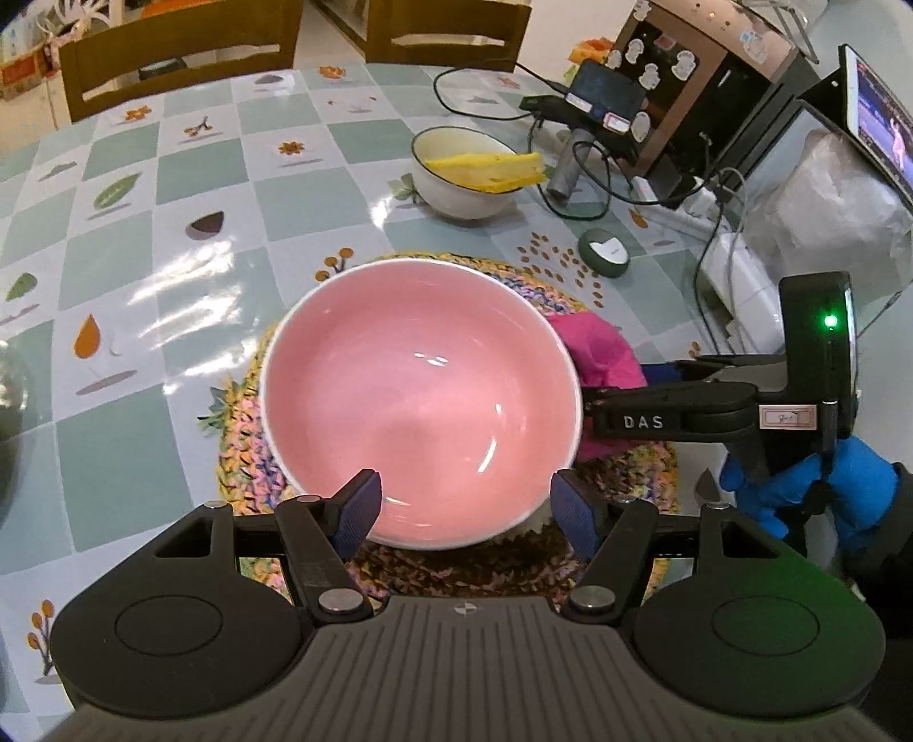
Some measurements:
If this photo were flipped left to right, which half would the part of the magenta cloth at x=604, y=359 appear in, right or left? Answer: Left
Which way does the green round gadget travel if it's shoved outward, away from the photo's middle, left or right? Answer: Right
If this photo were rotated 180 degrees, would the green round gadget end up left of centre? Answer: Yes
